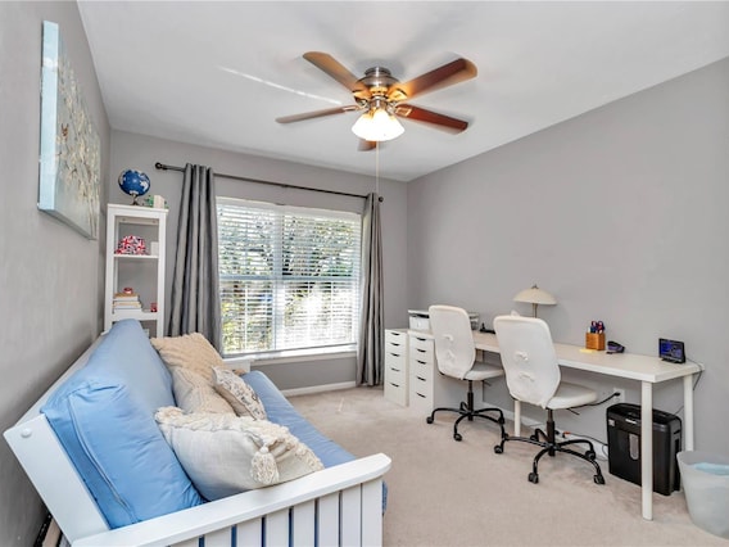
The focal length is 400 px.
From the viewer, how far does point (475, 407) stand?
3722 millimetres

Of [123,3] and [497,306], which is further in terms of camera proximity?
[497,306]

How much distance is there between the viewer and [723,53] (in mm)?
2140

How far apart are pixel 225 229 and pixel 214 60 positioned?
183 centimetres

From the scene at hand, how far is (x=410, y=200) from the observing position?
490cm

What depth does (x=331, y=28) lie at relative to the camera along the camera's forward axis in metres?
2.01

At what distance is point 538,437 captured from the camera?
9.33 feet

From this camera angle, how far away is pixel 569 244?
304 cm

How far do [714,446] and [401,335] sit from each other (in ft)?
7.80

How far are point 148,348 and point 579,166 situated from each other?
305cm

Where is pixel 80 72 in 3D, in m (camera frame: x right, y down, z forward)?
(-1.34, -0.95, 1.95)

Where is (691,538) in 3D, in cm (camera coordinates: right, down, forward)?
(151, 122, 182)

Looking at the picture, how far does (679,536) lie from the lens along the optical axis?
6.02 ft

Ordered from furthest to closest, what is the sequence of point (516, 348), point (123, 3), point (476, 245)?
point (476, 245) > point (516, 348) > point (123, 3)

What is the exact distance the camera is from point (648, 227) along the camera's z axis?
255 cm

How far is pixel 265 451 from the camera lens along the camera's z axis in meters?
1.00

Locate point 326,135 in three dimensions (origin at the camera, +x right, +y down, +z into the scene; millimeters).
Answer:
(-319, -1174, 3445)

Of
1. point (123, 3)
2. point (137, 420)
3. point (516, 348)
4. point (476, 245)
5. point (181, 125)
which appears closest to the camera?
point (137, 420)

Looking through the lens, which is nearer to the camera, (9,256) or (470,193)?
(9,256)

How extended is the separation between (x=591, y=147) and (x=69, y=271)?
3.25 m

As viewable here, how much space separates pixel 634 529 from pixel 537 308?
1655mm

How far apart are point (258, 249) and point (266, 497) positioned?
10.6 ft

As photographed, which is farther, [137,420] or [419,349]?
[419,349]
